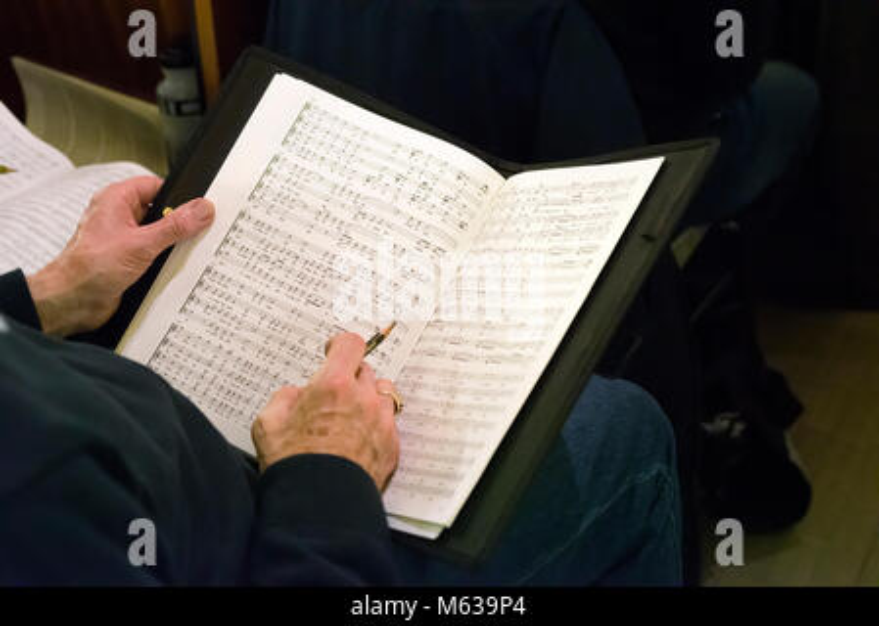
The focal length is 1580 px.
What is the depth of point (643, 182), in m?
1.403
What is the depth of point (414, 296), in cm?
144.1
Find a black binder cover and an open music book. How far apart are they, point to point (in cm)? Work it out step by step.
Black binder cover: at (578, 335), depth ≈ 134.6 cm
Open music book: at (380, 267), depth ≈ 144.6 cm
Difference across the image ≈ 18.2 cm
Depth difference = 144.6 − 134.6 = 10.0 cm
Straight-line distance = √(difference across the image² + depth difference²) = √(18.2² + 10.0²) = 20.8 cm
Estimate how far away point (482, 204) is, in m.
1.481
